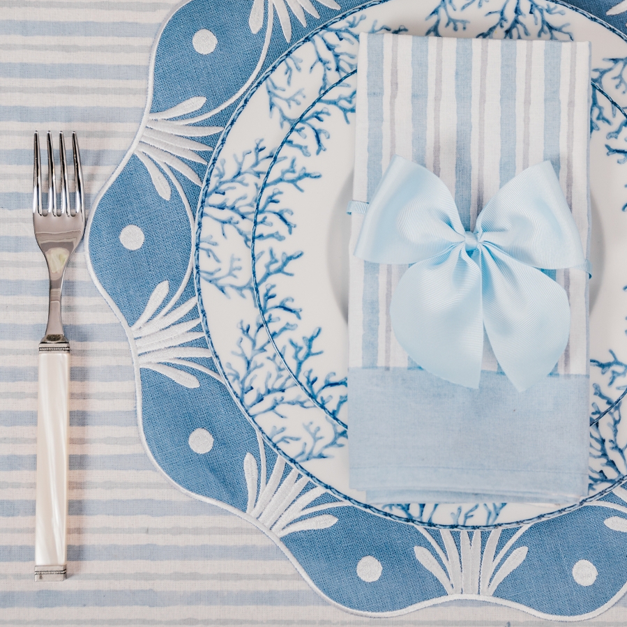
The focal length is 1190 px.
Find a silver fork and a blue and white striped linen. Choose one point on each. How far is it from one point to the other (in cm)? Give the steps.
Silver fork: at (54, 359), depth ≈ 60.8 cm
Blue and white striped linen: at (474, 160), depth ≈ 58.9 cm
Difference across the image ≈ 23.6 cm
Depth difference = 60.8 - 58.9 = 1.9 cm
Straight-line distance = √(difference across the image² + depth difference²) = √(23.6² + 1.9²) = 23.7 cm
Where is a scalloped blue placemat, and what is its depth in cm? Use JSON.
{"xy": [563, 542], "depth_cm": 61.8}
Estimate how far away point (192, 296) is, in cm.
61.6
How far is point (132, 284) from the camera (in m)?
0.614
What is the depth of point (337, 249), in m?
0.605
